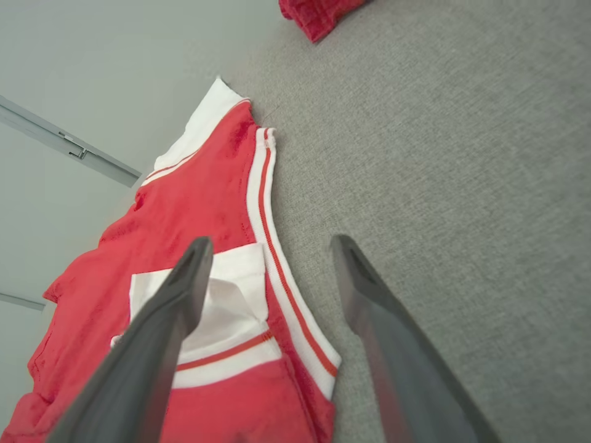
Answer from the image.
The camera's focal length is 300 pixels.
In the comparison between point (279, 263) and point (63, 51), the closer to the camera is point (279, 263).
Point (382, 61) is at a depth of 6.7 in.
From where the picture was taken, point (363, 30) is about 7.6 in away.
Point (199, 343) sits 5.7 in from the camera.
The straight-line distance between point (571, 61) and point (279, 263) is 5.3 in.
